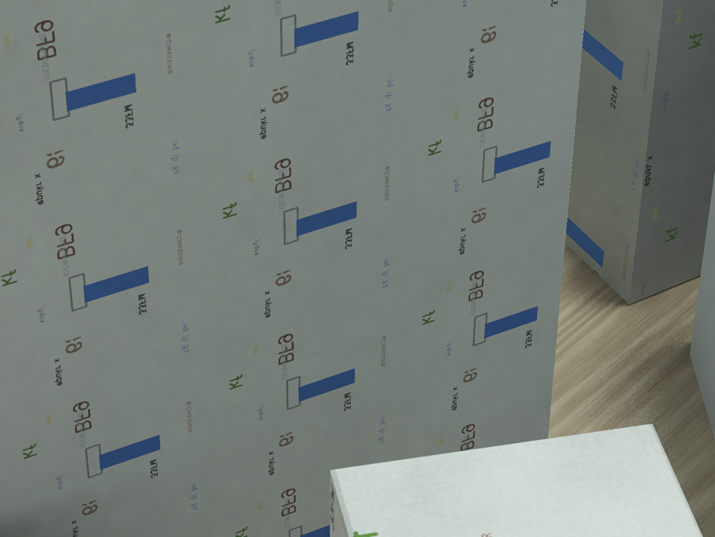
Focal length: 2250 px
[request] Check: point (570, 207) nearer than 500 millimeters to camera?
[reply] No.
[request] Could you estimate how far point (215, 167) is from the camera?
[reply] Roughly 481 millimeters.
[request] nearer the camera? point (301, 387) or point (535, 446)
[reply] Point (535, 446).
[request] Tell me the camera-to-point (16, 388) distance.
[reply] Roughly 491 millimeters.
